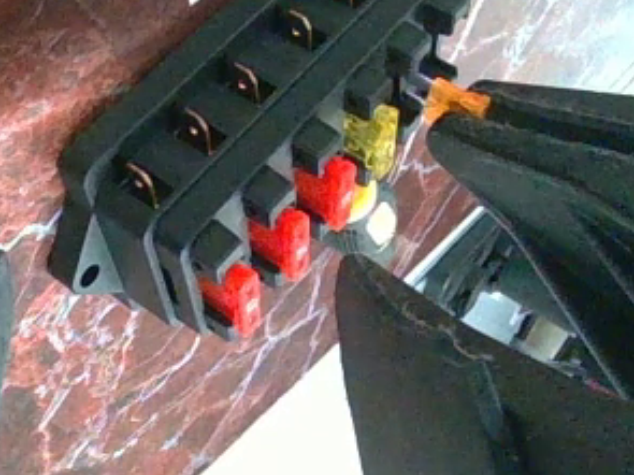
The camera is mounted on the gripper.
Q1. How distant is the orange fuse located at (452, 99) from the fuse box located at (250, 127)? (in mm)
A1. Approximately 49 mm

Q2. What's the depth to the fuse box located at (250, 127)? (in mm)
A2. Approximately 156 mm

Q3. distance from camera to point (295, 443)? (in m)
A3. Approximately 0.397 m

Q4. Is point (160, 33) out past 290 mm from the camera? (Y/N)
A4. N

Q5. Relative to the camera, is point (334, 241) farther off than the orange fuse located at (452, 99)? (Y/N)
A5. Y

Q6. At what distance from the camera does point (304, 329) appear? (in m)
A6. Approximately 0.327 m

